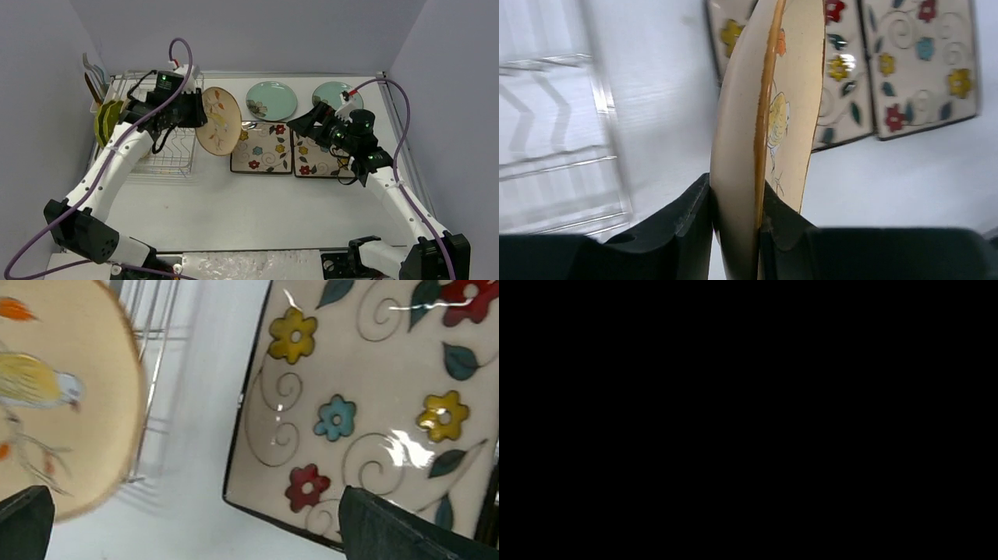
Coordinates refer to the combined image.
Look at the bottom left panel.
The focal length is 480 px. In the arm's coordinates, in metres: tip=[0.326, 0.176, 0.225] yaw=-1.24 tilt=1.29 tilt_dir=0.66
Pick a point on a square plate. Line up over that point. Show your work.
Square plate: pixel (381, 382)
Spot straight below the gripper: (465, 529)
Gap right in the image ≈ -0.037 m
Gap up in the image ≈ 0.102 m
Image right, in the arm's axes = (cos(yaw), sin(yaw)) = (cos(-1.24), sin(-1.24)) = (0.325, -0.946)
Image up, in the arm's axes = (-sin(yaw), cos(yaw)) = (0.946, 0.325)
Move = gap right × image right + gap up × image up = -0.037 × (0.325, -0.946) + 0.102 × (0.946, 0.325) = (0.084, 0.068) m
Target = tip + move = (0.326, 0.176) + (0.084, 0.068) = (0.410, 0.244) m
Length of the move = √(0.084² + 0.068²) = 0.108 m
Lined up before the move (within 0.02 m)? 0.108 ≥ 0.02, so no
